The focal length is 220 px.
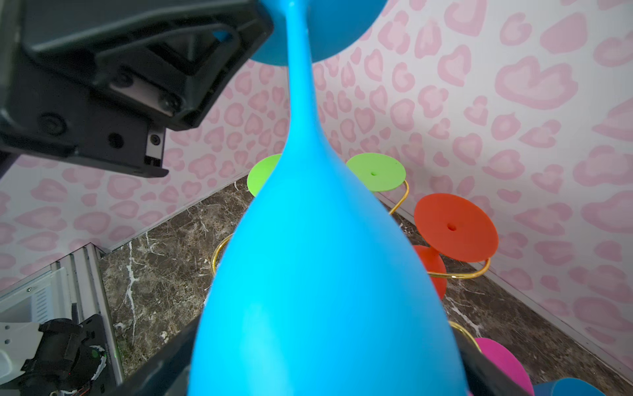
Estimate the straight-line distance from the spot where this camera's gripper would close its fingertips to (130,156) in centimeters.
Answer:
12.1

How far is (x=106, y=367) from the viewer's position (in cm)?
42.8

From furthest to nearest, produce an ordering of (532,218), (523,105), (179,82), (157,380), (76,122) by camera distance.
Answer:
(532,218) → (523,105) → (179,82) → (76,122) → (157,380)

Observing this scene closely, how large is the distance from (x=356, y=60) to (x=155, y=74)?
570mm

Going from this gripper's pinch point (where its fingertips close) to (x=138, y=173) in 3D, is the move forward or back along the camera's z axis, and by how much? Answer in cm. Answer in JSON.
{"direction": "forward", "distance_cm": 2.8}

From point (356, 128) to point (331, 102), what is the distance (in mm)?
116

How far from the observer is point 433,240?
20.7 centimetres

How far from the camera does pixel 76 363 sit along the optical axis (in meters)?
0.381

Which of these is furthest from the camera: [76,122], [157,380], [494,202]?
[494,202]

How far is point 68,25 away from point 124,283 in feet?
2.158

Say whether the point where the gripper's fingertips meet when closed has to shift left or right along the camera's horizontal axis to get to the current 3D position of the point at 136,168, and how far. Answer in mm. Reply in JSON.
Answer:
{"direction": "left", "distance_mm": 95}

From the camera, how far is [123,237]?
66.9 cm

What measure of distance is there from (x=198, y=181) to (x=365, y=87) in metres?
0.590

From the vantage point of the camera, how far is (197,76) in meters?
0.109

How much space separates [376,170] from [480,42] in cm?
30.8

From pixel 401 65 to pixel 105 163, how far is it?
549 mm

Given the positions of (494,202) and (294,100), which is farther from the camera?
(494,202)

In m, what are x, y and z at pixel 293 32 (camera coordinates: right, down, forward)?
(-0.007, -0.055, 0.078)

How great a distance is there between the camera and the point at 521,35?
1.106ft

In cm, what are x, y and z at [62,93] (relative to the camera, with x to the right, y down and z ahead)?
(-9.6, -3.8, 8.4)

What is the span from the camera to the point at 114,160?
0.356ft

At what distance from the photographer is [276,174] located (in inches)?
2.66

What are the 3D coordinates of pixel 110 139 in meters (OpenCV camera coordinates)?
(-0.100, -0.027, 0.108)

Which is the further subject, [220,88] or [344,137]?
[344,137]

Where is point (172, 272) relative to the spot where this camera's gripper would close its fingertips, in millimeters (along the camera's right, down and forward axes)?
(-357, 122, 463)

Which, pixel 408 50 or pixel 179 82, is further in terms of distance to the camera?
pixel 408 50

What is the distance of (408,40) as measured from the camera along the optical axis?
1.495ft
